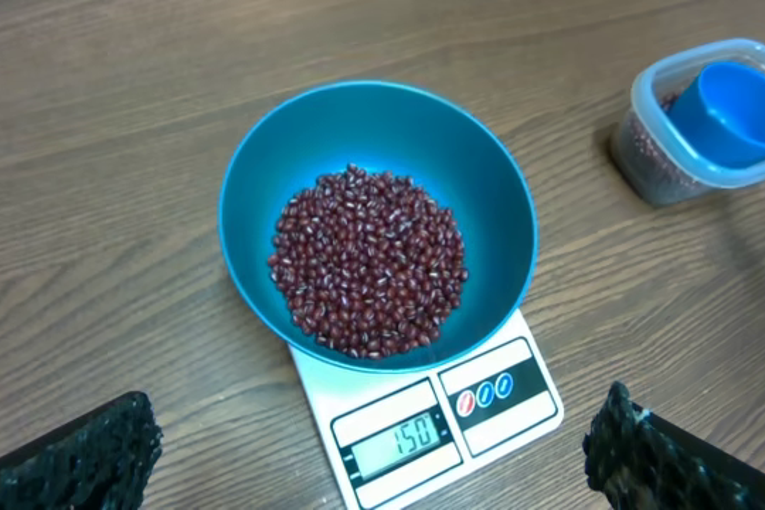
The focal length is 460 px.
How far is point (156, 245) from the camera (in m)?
0.32
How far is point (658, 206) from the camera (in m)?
0.40
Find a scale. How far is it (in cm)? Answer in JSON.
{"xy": [496, 390], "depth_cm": 29.6}
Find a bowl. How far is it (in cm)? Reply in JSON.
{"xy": [503, 225], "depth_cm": 27.2}
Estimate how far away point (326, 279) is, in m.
0.27
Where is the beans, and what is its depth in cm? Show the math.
Location: (369, 261)
Edges: (273, 240), (462, 287)
Apparent size = sqrt((462 - 273)^2 + (287 - 240)^2) = 195 px
Physical size ≈ 12.0 cm
Depth = focal length * physical size / apparent size = 460 * 12.0 / 195 = 28.3 cm
